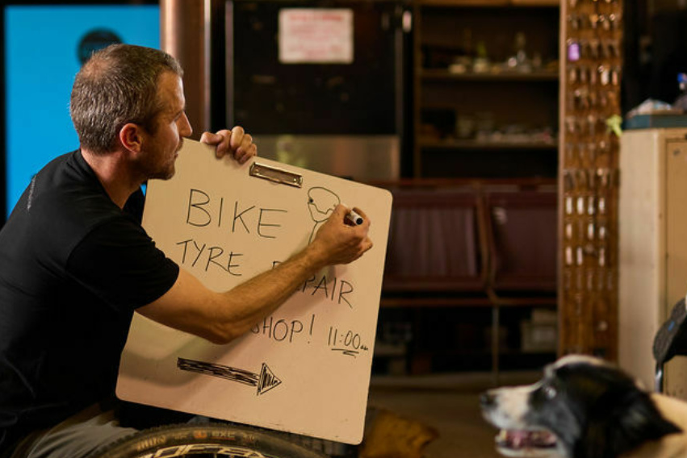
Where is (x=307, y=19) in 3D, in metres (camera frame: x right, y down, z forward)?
(-0.23, -1.35, 6.80)

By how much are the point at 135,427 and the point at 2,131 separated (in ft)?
15.0

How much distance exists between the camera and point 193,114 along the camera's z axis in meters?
5.39

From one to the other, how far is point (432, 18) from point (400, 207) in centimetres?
194

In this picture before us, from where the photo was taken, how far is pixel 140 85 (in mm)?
2350

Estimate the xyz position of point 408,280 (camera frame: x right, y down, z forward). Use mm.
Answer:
(371, 296, 6136)

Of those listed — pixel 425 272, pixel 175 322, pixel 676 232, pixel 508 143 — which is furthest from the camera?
pixel 508 143

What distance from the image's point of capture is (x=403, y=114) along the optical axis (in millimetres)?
7035

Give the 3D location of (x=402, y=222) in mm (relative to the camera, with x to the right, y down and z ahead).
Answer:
(340, -35, 6169)

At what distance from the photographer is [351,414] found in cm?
247

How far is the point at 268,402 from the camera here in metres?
2.43

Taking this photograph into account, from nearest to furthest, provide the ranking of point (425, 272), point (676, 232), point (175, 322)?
point (175, 322)
point (676, 232)
point (425, 272)

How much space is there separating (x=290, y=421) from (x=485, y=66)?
5.15 m

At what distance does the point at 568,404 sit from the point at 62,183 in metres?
1.26

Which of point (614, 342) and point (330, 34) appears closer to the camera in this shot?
point (614, 342)

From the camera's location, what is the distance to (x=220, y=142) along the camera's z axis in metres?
2.46

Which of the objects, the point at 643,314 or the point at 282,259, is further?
the point at 643,314

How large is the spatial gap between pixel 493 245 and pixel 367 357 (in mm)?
3772

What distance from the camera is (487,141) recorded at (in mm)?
7254

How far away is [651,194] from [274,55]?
3.04 m

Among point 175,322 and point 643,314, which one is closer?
point 175,322

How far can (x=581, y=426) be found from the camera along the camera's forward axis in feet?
5.15

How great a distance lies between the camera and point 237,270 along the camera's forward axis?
2.43 metres
